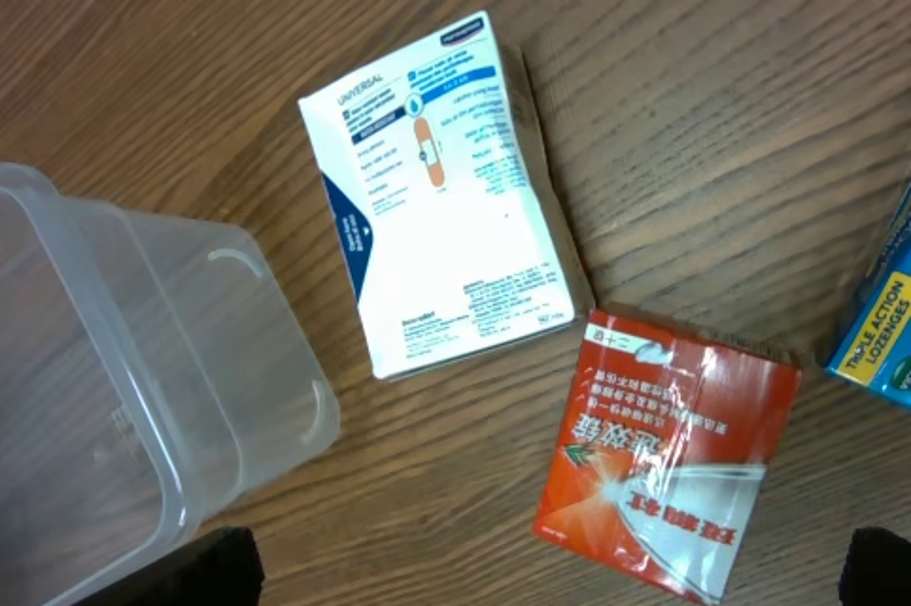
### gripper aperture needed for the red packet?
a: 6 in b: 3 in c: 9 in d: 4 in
b

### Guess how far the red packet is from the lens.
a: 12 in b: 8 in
b

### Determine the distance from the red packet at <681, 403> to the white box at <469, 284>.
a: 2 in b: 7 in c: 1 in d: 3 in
d

